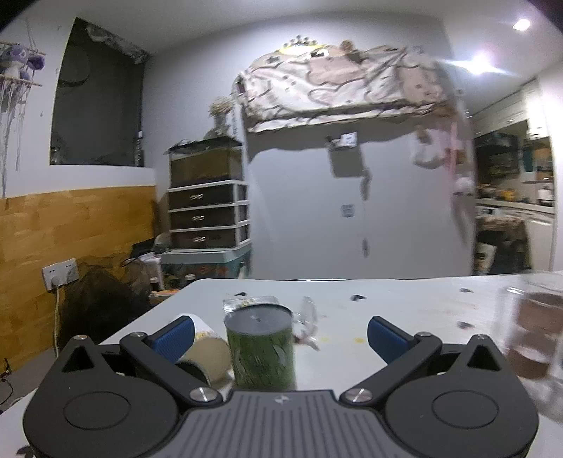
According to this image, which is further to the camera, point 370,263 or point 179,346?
point 370,263

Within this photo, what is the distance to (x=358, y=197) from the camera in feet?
3.718

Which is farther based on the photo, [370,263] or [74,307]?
[370,263]

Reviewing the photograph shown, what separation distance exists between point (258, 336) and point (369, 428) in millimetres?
204

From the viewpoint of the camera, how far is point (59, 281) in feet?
2.329

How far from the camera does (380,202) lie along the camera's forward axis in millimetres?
1113

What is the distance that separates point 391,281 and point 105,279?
86.4cm

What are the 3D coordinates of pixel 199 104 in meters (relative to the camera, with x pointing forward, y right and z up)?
(1.180, -0.433, 0.811)

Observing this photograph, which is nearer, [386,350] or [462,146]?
[386,350]

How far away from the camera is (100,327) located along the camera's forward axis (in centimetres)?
67.4

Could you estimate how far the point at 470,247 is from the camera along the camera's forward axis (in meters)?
1.046

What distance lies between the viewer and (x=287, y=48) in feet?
3.316

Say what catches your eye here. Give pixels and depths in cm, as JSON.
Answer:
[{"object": "beige cup", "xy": [208, 356], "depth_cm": 27.9}, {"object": "green cup", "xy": [260, 346], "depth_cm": 24.6}]

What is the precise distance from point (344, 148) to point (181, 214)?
77.7 cm

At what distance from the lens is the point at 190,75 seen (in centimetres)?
115.0

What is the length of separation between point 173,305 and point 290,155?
2.916 feet

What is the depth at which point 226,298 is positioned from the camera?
55.2 centimetres

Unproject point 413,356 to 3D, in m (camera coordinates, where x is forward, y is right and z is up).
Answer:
(0.077, 0.045, -0.034)
